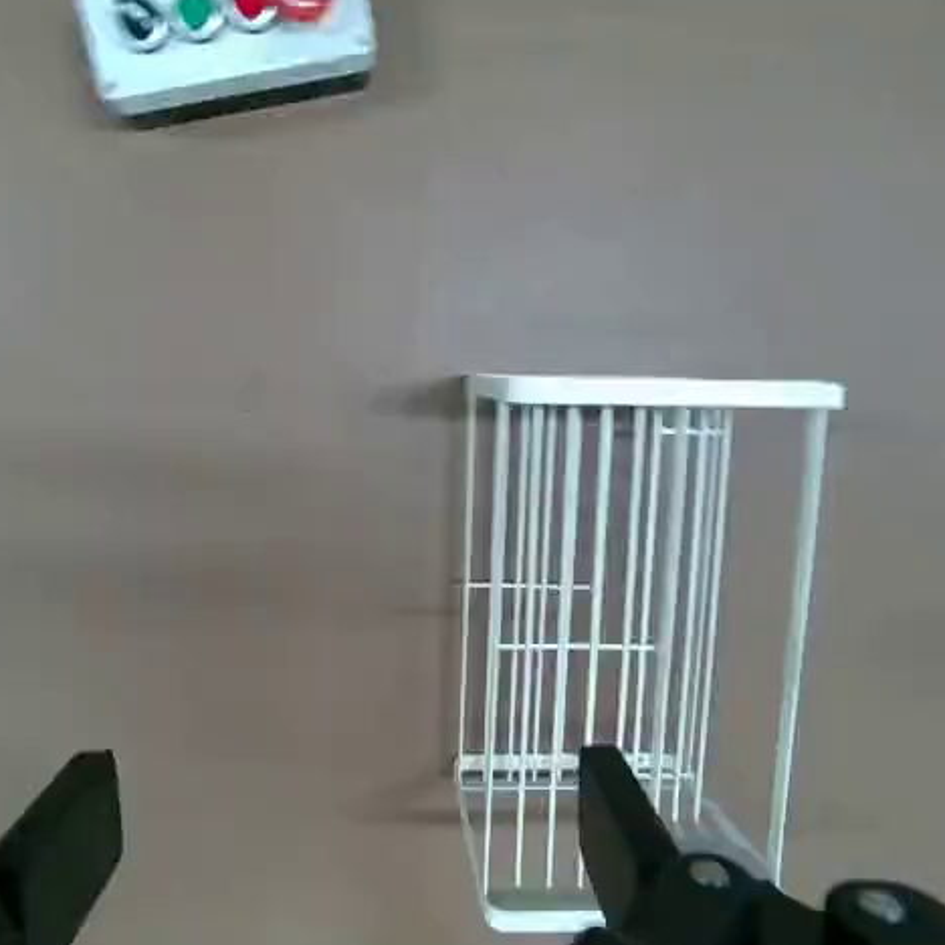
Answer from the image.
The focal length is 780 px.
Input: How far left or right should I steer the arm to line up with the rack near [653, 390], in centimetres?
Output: Roughly 13.6 cm to the right for the rack near [653, 390].
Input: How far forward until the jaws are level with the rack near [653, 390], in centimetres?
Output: 24.9 cm in the pointing direction.
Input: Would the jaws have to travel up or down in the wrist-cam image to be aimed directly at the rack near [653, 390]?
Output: Move up in the image.
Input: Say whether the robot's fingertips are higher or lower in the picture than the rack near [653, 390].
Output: In the picture, the robot's fingertips appear lower than the rack near [653, 390].
